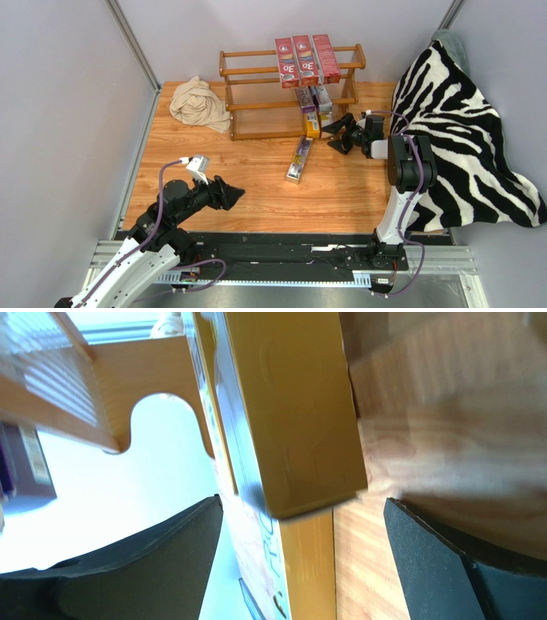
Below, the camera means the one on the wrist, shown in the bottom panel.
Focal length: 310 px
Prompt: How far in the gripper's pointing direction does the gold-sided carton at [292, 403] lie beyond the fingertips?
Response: 0.6 cm

